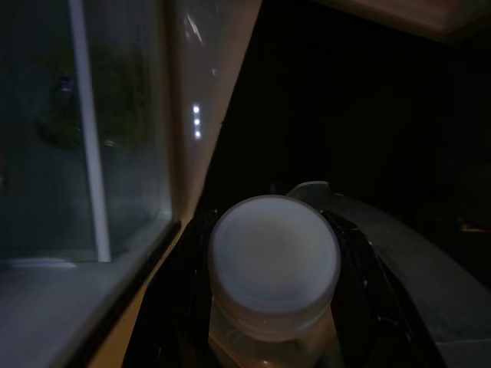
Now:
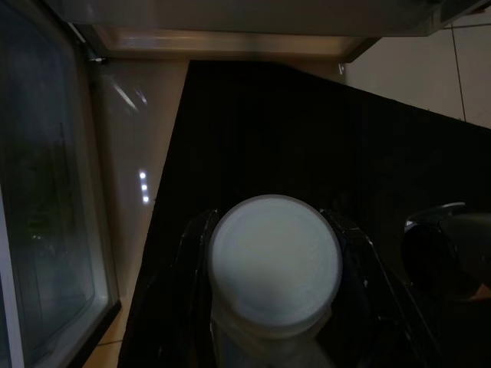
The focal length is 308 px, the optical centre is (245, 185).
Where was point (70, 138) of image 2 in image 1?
[145, 44]
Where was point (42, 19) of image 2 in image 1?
out of view
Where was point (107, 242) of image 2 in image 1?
[171, 161]
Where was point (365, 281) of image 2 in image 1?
on the gripper
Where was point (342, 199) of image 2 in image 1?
[414, 142]
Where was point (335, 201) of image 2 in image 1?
[407, 143]
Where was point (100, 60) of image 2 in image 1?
out of view
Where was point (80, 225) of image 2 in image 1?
[150, 139]
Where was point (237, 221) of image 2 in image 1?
moved
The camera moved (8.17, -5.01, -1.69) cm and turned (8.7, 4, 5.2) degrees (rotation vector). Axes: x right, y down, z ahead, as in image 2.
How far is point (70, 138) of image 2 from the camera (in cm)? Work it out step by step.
In image 1: (145, 44)
Lens distortion: small
Without the rotation = (145, 44) rotated by (-8.7, -4, -5.2) degrees = (117, 104)
Shift in x = 117 - 70 = 47 px
Pixels from centre = 117 - 245 = -128 px
Depth = (focal length * move right - pixels from centre * move ahead) / shift = (308 * 8.17 - (-128) * (-1.69)) / 47 = (2516.36 - 216.32) / 47 = 2300.04 / 47 = 48.9 cm
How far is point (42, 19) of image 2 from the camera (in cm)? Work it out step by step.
In image 1: out of view, so can't triangulate
Depth by eye ~ 43.0 cm
